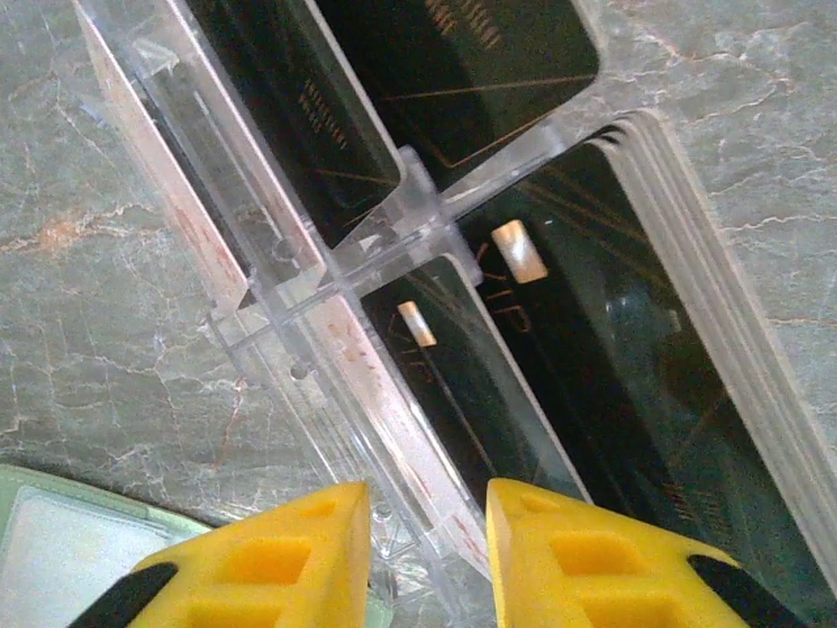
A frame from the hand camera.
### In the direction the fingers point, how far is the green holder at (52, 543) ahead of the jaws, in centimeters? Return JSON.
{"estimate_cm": 6.3}

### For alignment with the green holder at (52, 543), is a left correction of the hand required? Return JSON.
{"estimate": true}

